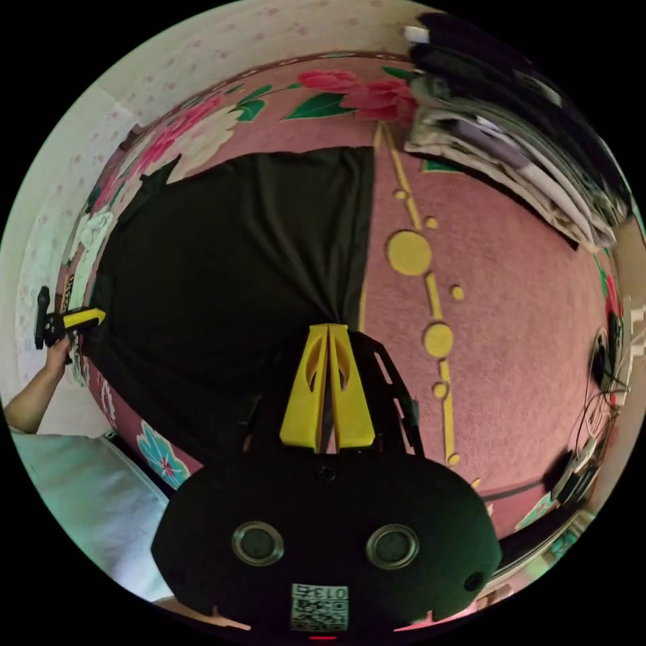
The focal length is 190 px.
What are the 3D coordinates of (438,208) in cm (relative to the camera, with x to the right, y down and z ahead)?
(17.3, -18.0, 22.0)

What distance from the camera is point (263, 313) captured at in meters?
0.243

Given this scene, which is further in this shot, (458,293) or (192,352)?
(192,352)

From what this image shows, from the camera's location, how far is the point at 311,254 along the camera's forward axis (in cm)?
23.8

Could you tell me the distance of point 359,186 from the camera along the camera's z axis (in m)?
0.240

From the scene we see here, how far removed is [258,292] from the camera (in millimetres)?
247

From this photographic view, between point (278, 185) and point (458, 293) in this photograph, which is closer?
point (458, 293)

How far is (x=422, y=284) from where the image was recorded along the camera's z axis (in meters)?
0.217

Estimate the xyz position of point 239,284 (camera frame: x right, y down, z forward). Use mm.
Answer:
(-123, -64, 253)

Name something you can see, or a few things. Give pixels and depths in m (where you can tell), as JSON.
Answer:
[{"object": "cover", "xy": [511, 303]}, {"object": "t-shirt", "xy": [235, 270], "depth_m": 0.257}]

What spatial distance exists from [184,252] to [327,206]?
27.4 cm

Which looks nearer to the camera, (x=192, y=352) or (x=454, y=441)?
(x=454, y=441)

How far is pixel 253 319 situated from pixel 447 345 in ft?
0.839

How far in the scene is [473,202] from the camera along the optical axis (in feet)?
0.688

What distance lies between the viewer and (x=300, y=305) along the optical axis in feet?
0.776

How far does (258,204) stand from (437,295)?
0.308 m

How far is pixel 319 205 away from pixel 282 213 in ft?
0.191

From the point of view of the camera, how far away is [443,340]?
8.12 inches
